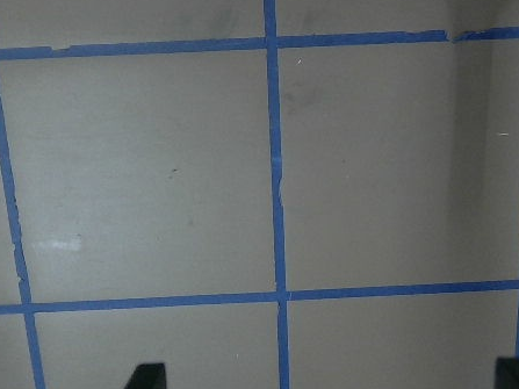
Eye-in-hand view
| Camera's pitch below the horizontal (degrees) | 75 |
